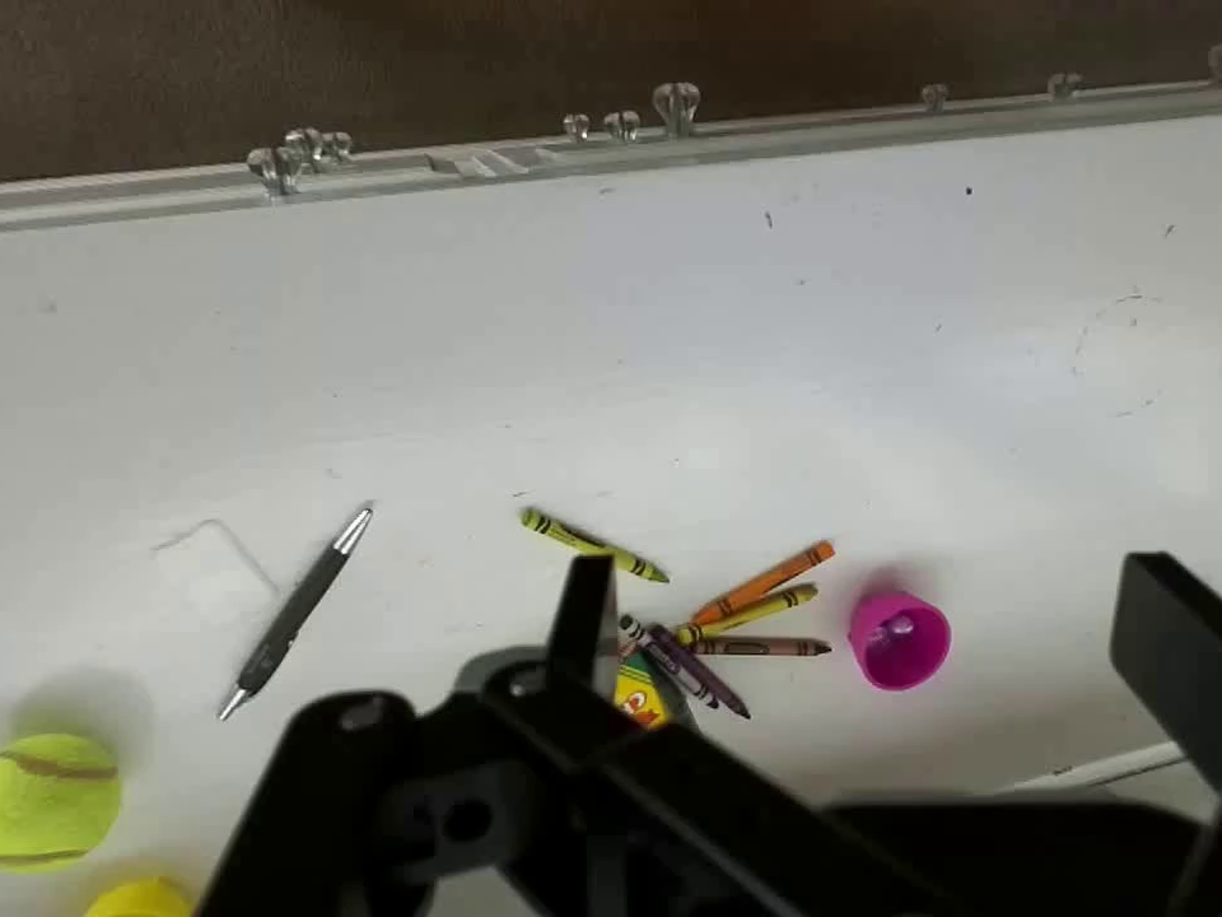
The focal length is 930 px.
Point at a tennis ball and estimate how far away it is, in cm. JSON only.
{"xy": [41, 803], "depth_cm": 42.3}
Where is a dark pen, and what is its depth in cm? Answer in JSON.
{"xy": [301, 611], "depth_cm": 47.5}
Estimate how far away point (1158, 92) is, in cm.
53.8
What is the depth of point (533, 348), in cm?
46.8
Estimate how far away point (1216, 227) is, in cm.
55.2
